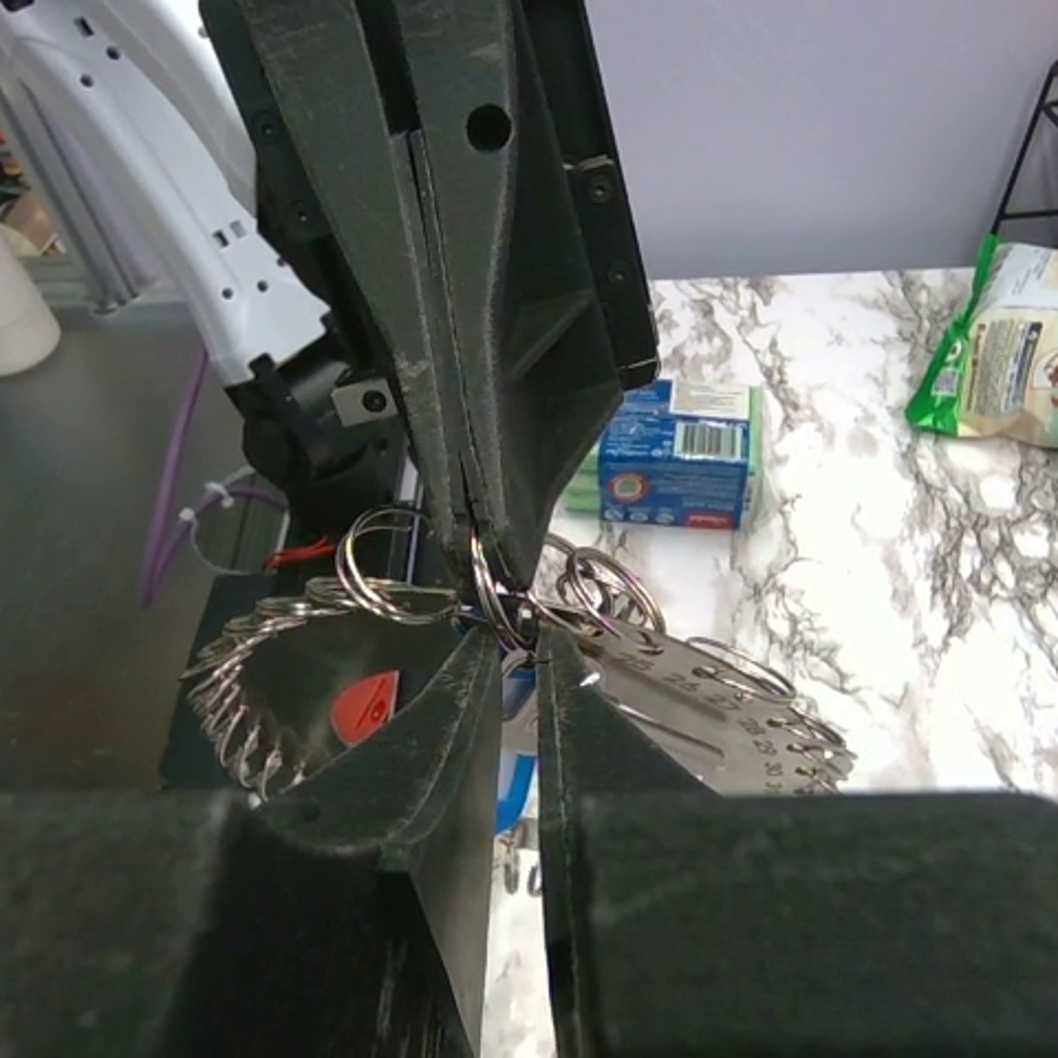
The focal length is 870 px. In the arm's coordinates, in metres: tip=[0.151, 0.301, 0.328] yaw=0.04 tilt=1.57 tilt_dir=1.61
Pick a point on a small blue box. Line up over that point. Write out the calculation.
Small blue box: pixel (682, 452)
Going straight down, the gripper lands at: (519, 648)
Error right in the picture ≈ 0.078 m
Error up in the picture ≈ 0.289 m
Picture right, in the arm's axes = (cos(yaw), sin(yaw)) = (cos(0.04), sin(0.04)) = (0.999, 0.040)
Picture up, in the arm's axes = (-sin(yaw), cos(yaw)) = (-0.040, 0.999)
Move = error right · picture right + error up · picture up = 0.078 · (0.999, 0.040) + 0.289 · (-0.040, 0.999) = (0.066, 0.292) m
Target = tip + move = (0.151, 0.301) + (0.066, 0.292) = (0.217, 0.593) m
Distance to move = √(0.066² + 0.292²) = 0.299 m
Lined up to begin with (within 0.02 m)? 0.299 ≥ 0.02, so no
